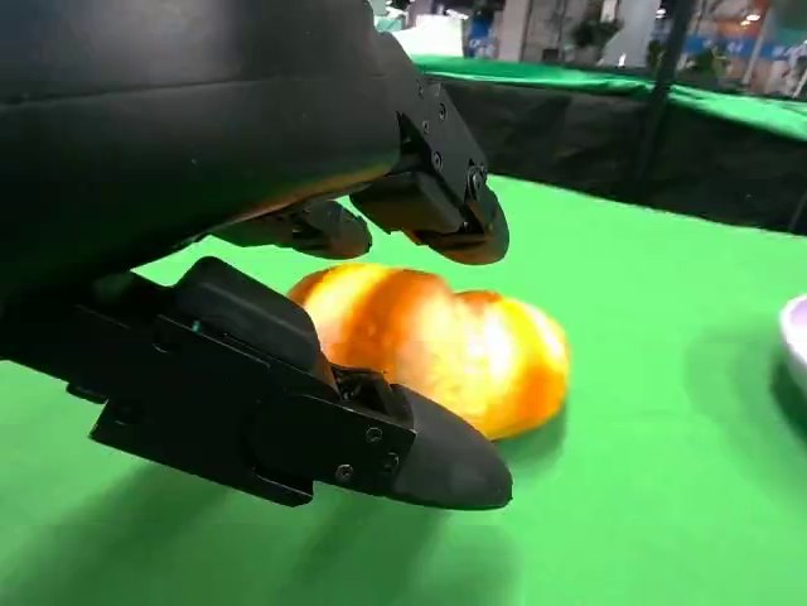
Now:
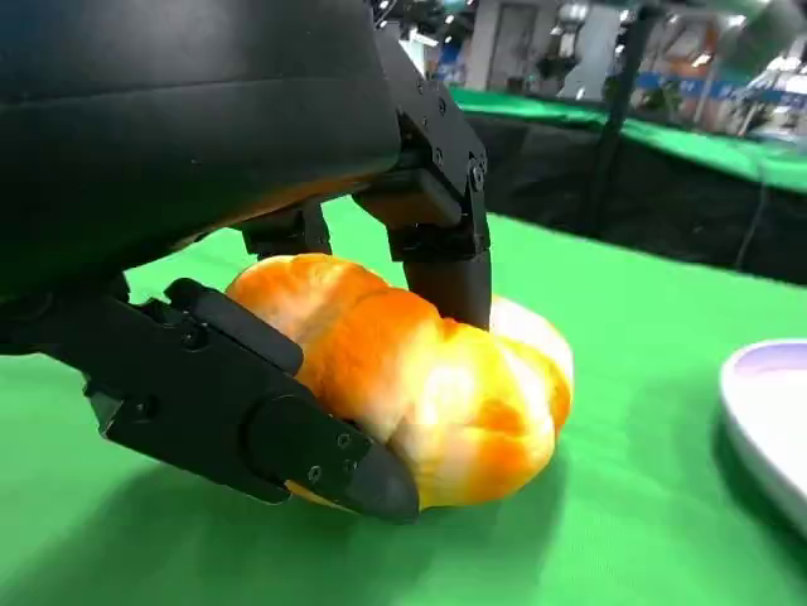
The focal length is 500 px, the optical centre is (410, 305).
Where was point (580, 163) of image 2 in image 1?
[624, 131]
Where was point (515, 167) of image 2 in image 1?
[557, 138]
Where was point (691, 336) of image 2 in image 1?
[745, 292]
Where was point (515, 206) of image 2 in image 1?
[557, 177]
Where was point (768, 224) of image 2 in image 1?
out of view
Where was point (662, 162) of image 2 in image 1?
[711, 126]
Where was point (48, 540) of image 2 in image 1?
hidden
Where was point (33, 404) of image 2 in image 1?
hidden
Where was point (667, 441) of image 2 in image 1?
[725, 381]
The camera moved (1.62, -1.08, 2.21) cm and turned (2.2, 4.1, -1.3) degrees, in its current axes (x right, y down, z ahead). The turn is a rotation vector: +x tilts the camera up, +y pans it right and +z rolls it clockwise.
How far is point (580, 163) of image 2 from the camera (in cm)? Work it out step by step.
Same point in image 1: (624, 131)
Lens distortion: small
With the camera's turn undone = (624, 131) rotated by (-2.2, -4.1, 1.3) degrees = (584, 161)
Parallax in x = 584 - 580 = 4 px, too small to triangulate
Depth ≈ 84.9 cm
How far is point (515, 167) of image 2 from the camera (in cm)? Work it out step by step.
Same point in image 1: (557, 138)
Lens distortion: small
With the camera's turn undone = (557, 138) rotated by (-2.2, -4.1, 1.3) degrees = (521, 165)
Parallax in x = 521 - 515 = 6 px, too small to triangulate
Depth ≈ 88.8 cm
